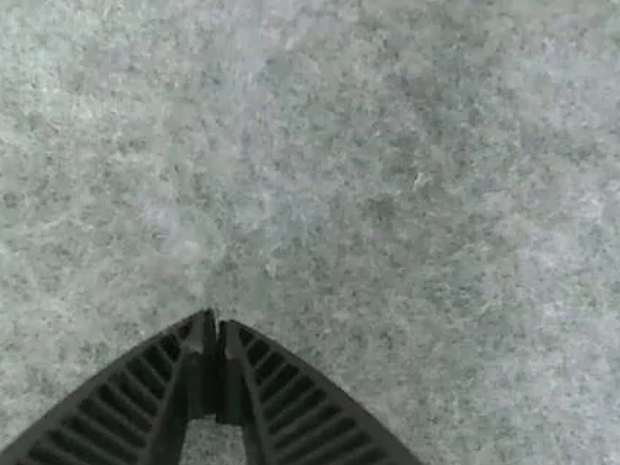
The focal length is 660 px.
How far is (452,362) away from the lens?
13.8 cm

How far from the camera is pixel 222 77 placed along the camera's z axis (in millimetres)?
136

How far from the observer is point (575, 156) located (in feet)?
0.48

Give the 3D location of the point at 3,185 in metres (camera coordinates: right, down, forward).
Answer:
(-0.061, -0.009, 0.127)

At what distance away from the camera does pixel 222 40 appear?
13.7 cm

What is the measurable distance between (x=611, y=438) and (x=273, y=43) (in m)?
0.11

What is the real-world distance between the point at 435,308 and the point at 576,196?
0.04 metres

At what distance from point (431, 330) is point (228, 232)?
1.80 inches

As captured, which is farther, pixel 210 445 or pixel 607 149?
pixel 607 149

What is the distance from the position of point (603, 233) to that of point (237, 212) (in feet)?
0.25

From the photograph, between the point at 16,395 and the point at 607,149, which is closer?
the point at 16,395

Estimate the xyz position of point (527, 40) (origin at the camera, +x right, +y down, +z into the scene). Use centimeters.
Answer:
(4.6, -4.1, 14.7)

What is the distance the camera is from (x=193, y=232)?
0.13 m

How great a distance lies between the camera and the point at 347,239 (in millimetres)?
137

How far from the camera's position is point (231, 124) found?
136 mm

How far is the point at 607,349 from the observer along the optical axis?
0.469 ft

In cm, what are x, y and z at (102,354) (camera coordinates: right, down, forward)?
(-4.0, 2.4, 12.7)

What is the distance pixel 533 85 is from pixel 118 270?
0.313ft

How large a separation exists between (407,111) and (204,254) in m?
0.05

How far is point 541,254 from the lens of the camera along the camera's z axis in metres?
0.14
